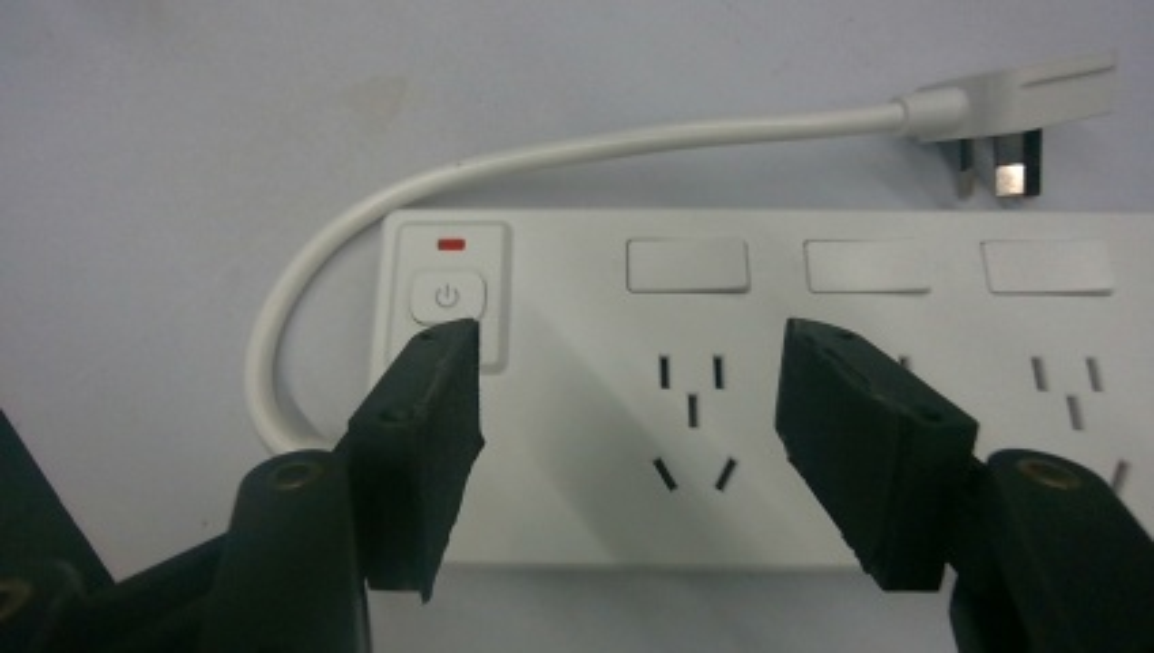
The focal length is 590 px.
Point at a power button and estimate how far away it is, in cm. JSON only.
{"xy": [447, 297], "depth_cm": 14.3}
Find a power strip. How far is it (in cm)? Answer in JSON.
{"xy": [630, 303], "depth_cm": 14.4}
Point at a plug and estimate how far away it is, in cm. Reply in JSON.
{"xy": [983, 115], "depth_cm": 15.1}
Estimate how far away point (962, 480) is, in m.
0.068
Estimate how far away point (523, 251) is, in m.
0.149
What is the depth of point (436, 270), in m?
0.146
